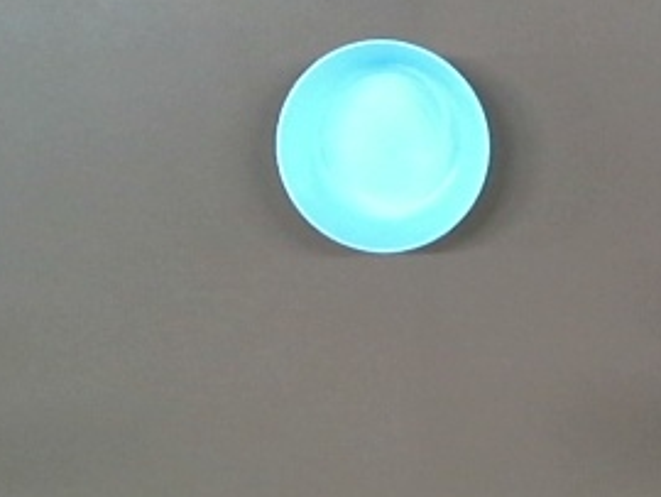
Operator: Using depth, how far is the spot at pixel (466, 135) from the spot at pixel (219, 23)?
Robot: 16.2 centimetres.
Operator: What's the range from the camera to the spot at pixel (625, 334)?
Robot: 56.7 centimetres.
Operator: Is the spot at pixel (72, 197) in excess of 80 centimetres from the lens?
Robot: No.
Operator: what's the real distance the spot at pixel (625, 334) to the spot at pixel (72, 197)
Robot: 35.0 centimetres.
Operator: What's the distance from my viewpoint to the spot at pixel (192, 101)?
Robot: 58.7 centimetres.
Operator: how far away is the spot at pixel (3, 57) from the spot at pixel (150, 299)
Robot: 16.9 centimetres.
